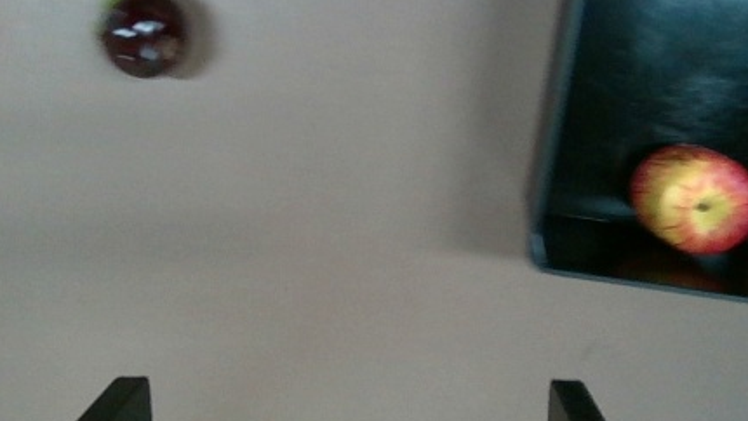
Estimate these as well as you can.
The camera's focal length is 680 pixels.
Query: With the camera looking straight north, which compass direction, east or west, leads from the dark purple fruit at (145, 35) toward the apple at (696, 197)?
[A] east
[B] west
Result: [A]
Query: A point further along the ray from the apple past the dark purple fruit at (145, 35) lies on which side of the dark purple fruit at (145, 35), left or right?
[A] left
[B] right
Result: [A]
